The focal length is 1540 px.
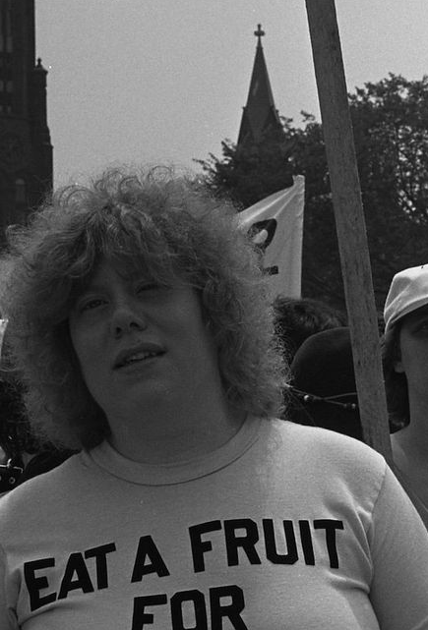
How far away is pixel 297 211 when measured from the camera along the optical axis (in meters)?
5.52

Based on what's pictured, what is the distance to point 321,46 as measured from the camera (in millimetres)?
2482

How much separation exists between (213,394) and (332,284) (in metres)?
23.5

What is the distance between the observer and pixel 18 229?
6.34ft

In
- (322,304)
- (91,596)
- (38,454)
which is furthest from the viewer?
(322,304)

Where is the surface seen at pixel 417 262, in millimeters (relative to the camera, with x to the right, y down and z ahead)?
(3520, -902, 26552)

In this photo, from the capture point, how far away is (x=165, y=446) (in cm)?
177

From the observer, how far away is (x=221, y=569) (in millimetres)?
1658

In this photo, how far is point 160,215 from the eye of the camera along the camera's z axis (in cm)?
186

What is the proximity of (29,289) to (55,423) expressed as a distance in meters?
0.17

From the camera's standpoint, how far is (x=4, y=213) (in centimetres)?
4046

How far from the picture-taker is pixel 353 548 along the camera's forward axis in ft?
5.60

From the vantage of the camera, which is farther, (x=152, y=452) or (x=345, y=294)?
(x=345, y=294)

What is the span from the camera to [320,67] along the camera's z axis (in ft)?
8.16

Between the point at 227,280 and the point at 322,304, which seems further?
the point at 322,304

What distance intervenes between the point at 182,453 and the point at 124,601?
20 cm

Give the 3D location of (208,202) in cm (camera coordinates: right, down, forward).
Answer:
(-1, -14, 191)

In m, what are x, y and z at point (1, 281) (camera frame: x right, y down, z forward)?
(-0.28, -0.04, 1.99)

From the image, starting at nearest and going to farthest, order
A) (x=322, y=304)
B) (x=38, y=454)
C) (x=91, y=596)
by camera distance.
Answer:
(x=91, y=596), (x=38, y=454), (x=322, y=304)

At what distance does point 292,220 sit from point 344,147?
3027 millimetres

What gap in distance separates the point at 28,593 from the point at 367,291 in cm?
88

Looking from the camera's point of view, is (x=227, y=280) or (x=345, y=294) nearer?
(x=227, y=280)

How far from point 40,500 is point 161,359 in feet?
0.70
